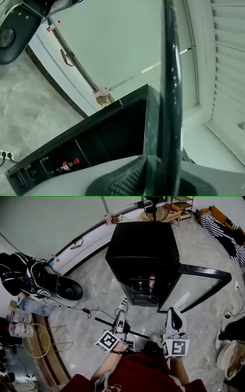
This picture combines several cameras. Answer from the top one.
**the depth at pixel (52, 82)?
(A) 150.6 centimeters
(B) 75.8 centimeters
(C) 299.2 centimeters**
(A) 150.6 centimeters

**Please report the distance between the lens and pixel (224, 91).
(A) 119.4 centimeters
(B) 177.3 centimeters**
(B) 177.3 centimeters

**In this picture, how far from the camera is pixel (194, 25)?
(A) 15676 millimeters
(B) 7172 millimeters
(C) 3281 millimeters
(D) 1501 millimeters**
(D) 1501 millimeters

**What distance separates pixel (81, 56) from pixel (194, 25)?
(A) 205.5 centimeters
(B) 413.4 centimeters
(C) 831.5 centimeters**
(A) 205.5 centimeters

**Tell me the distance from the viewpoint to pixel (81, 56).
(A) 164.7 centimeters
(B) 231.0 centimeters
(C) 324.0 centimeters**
(A) 164.7 centimeters

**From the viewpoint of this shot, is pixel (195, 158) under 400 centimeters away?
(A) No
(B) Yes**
(B) Yes

